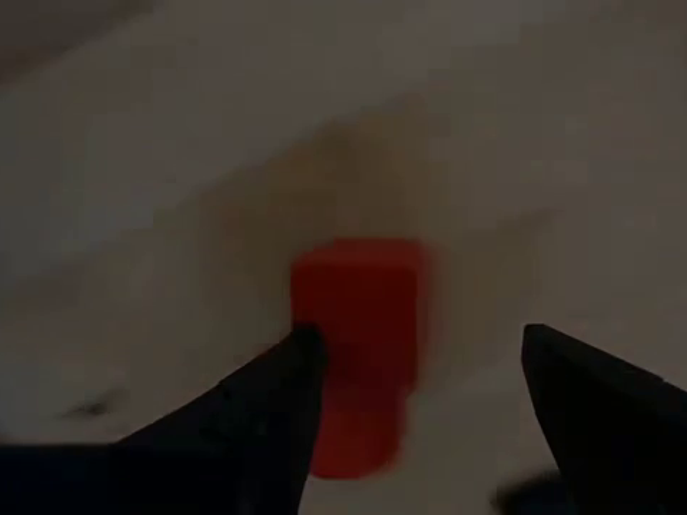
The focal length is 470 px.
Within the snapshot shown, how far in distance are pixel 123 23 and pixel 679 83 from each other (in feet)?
0.463

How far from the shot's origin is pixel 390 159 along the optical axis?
12.2 centimetres

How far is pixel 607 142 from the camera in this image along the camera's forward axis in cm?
11.7

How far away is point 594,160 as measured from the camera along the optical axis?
0.118 metres

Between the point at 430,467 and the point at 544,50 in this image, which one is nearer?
the point at 544,50

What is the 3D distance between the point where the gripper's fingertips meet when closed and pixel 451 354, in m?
0.030

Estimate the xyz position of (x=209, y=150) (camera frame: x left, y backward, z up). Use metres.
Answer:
(0.034, -0.124, 0.028)

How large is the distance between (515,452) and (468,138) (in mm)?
98

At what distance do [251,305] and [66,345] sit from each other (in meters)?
0.056

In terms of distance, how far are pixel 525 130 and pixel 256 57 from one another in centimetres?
7.1

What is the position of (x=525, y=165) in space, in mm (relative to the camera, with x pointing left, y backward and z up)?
(-49, -120, 25)

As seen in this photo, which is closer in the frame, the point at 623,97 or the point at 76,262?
the point at 623,97

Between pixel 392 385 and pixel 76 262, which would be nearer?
pixel 392 385

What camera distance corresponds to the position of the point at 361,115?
0.120 metres

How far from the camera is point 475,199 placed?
0.123m

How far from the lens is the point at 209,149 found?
0.124 metres

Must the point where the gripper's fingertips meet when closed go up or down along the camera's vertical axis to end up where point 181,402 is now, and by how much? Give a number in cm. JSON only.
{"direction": "down", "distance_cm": 2.3}

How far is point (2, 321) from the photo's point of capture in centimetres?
14.0

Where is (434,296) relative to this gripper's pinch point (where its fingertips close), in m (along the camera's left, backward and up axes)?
(-0.006, -0.022, 0.009)

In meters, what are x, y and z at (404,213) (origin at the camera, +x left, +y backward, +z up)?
(-0.017, -0.125, 0.012)

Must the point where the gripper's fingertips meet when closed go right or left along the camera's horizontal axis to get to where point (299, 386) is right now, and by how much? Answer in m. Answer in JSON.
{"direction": "left", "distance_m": 0.028}

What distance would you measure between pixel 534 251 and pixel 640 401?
0.067 metres

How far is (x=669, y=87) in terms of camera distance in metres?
0.113

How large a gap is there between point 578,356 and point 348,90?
8.3 centimetres

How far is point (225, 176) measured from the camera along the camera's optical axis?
0.413ft
